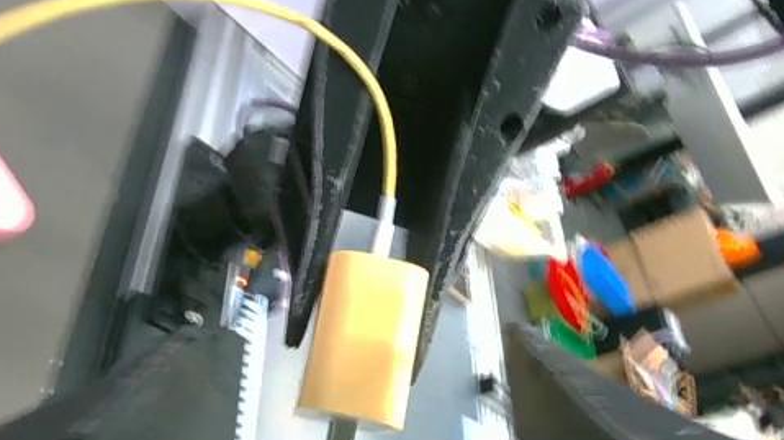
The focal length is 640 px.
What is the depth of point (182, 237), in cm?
53.3
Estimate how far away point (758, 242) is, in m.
4.105
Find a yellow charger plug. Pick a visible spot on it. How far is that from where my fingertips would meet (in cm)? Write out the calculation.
Where the fingertips would meet: at (352, 338), depth ≈ 14.9 cm
Yellow charger plug: at (370, 308), depth ≈ 16.3 cm
Ahead = object depth - fingertip depth = 16.3 - 14.9 = 1.4 cm
Right of the fingertips ≈ 0.5 cm
Down from the fingertips ≈ -0.6 cm
Straight-line distance = √(ahead² + right² + down²) = √(1.4² + 0.5² + (-0.6)²) = 1.6 cm
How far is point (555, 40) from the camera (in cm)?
18.7
